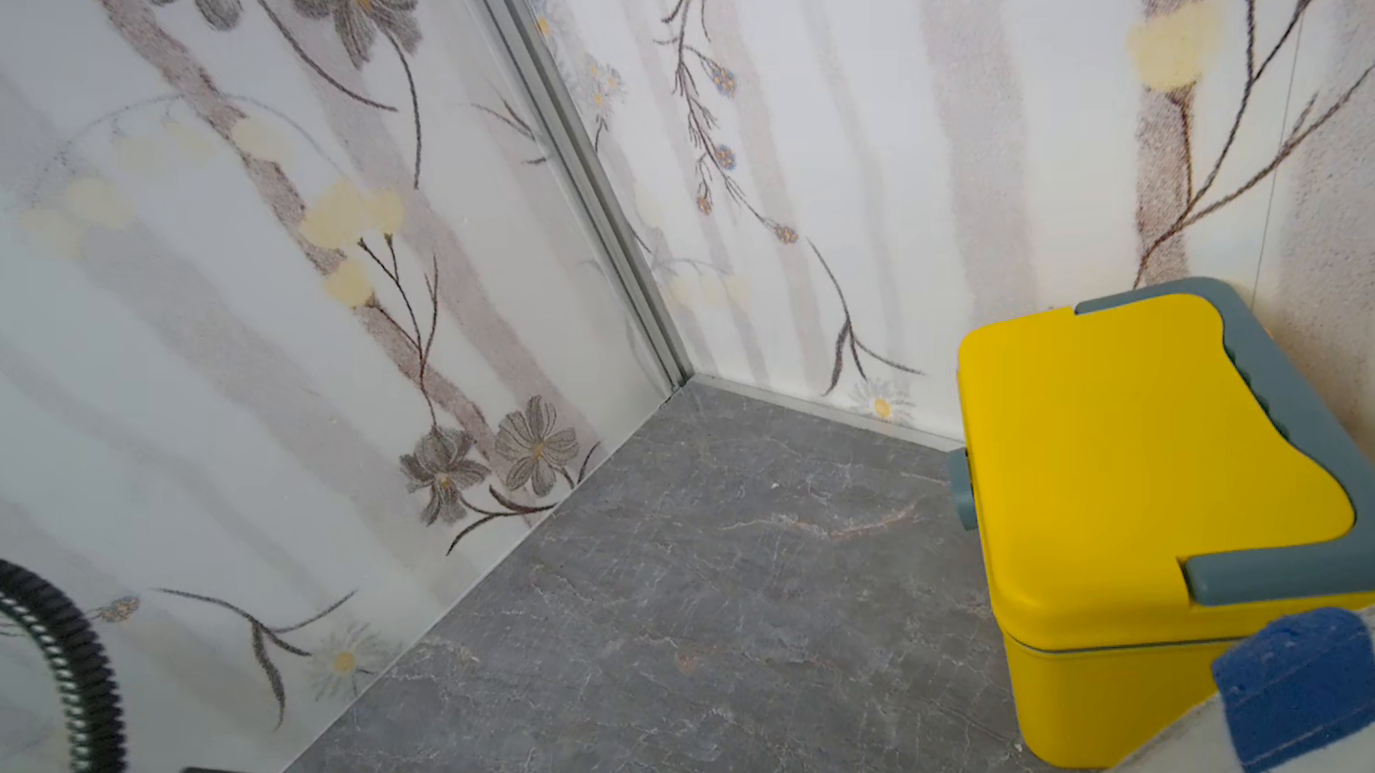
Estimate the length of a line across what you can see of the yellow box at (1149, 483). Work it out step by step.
Physical span: about 17.5 cm
Edges: (989, 580), (1309, 387)
Span in the image = sqrt((1309 - 989)^2 + (580 - 387)^2) = 374 px
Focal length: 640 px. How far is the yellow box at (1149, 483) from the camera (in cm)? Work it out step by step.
Distance from the camera = focal length * physical span / span in the image = 640 * 17.5 / 374 = 29.9 cm
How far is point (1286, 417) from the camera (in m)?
0.295
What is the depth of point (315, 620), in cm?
65.8
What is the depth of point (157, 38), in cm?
47.4
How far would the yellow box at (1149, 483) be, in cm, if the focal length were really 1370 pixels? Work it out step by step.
Distance from the camera = focal length * physical span / span in the image = 1370 * 17.5 / 374 = 64.1 cm
